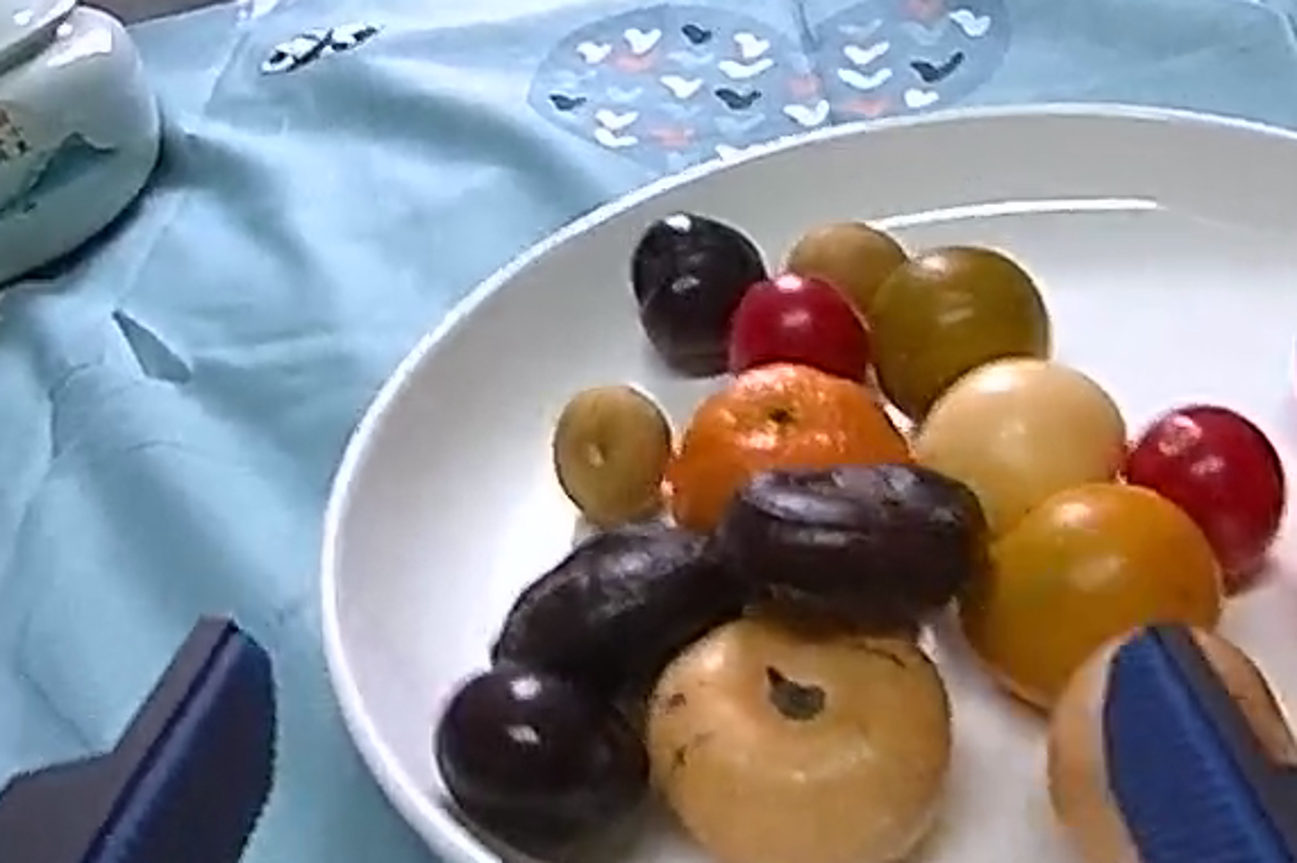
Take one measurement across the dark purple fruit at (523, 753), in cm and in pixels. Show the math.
Real size ≈ 3.2 cm
Edges: (442, 713), (637, 810)
Apparent size = √((637 − 442)² + (810 − 713)²) = 218 px
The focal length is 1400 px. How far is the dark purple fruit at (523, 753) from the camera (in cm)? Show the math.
Depth = focal length × real size / apparent size = 1400 × 3.2 / 218 = 20.6 cm
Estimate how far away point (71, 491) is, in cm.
33.3
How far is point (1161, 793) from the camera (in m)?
0.103
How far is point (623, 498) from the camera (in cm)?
27.5
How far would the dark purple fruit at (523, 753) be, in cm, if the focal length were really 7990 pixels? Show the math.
Depth = focal length × real size / apparent size = 7990 × 3.2 / 218 = 117.3 cm
